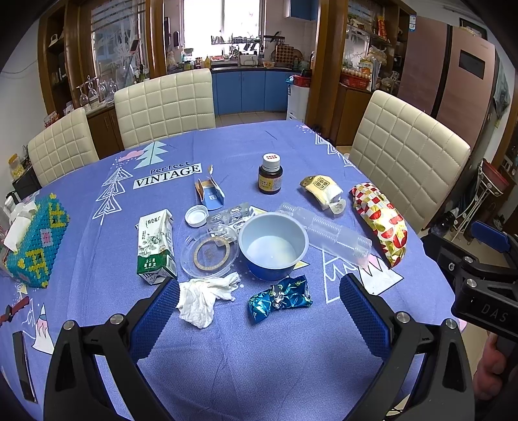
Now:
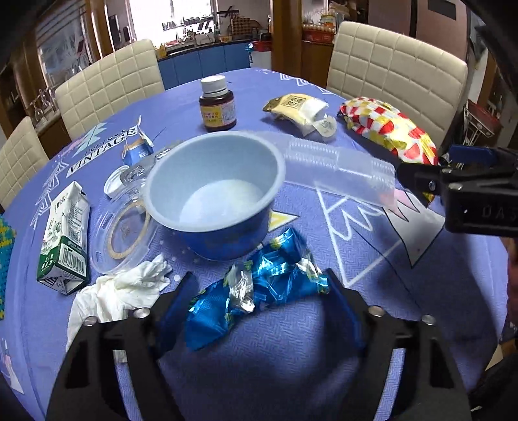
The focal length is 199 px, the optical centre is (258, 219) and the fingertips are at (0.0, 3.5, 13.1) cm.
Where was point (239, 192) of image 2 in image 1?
[280, 246]
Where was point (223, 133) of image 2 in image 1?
[279, 215]
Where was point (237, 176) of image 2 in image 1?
[280, 236]
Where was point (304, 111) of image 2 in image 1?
[326, 194]
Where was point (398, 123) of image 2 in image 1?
[384, 212]
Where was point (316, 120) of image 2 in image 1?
[332, 202]
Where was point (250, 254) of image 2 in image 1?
[281, 280]
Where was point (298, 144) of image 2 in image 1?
[317, 220]
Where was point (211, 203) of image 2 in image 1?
[264, 248]
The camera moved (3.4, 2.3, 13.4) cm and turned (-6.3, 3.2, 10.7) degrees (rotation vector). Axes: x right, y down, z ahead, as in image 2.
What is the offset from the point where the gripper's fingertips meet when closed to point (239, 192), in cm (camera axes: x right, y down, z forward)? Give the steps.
In image 1: (280, 246)
Lens distortion: small
With the camera's turn undone = (280, 246) rotated by (6.3, -3.2, -10.7) degrees = (271, 221)
Shift in x = 271 - 239 = 32 px
Pixels from centre = 271 - 258 = 13 px
Depth = (focal length * move right - pixels from centre * move ahead) / shift = (199 * 3.4 - 13 * 13.4) / 32 = (676.6 - 174.2) / 32 = 502.4 / 32 = 15.7 cm
Right of the camera = (x - centre x) * depth / focal length = (239 - 258) * 15.7 / 199 = -1.5 cm
Down from the camera = (y - centre y) * depth / focal length = (192 - 219) * 15.7 / 199 = -2.1 cm
From the fingertips = (right, down, depth) - fingertips = (-1.5, -2.1, 15.7) - (0.0, 3.5, 13.1) = (-1.5, -5.6, 2.6) cm
Between the fingers? no
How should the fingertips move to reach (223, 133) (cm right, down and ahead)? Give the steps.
In image 1: (279, 215)
Lens distortion: too large to triangulate
Estimated depth: about 13.4 cm
Right of the camera: about -2.6 cm
Down from the camera: about -6.3 cm
From the fingertips = (right, down, depth) - fingertips = (-2.6, -6.3, 13.4) - (0.0, 3.5, 13.1) = (-2.6, -9.8, 0.3) cm
Between the fingers? no
